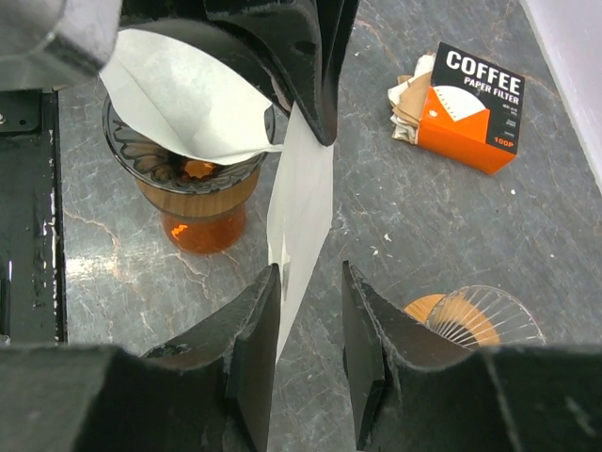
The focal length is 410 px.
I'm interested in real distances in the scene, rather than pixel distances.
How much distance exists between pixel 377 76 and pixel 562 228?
32.9cm

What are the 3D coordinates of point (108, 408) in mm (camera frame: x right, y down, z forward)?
(-15, 14, 33)

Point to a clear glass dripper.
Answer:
(483, 315)

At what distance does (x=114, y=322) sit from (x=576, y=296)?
552 mm

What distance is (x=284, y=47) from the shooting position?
5.13 inches

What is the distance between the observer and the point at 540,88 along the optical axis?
61.6cm

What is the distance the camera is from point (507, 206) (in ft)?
1.757

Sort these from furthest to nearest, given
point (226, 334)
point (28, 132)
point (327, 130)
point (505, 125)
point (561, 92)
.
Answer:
point (561, 92), point (505, 125), point (28, 132), point (327, 130), point (226, 334)

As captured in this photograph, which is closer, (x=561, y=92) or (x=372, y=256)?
(x=372, y=256)

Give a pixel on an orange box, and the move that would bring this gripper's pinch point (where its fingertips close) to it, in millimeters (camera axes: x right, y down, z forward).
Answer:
[473, 108], offset (215, -165, 356)

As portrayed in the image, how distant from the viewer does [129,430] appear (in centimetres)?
3.6

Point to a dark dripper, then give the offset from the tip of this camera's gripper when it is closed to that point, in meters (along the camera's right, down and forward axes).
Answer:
[130, 155], offset (-0.111, -0.061, 0.109)

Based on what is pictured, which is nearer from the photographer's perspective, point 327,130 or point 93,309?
point 327,130

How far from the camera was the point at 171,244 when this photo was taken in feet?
1.443

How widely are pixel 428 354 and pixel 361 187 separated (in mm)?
442

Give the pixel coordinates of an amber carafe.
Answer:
(199, 221)

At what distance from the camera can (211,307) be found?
427 millimetres

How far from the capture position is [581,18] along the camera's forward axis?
604 mm

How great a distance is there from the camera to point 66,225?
42.6 centimetres

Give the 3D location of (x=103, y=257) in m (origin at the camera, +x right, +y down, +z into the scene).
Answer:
(-0.202, 0.032, 0.423)

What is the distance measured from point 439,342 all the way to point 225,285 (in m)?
0.376
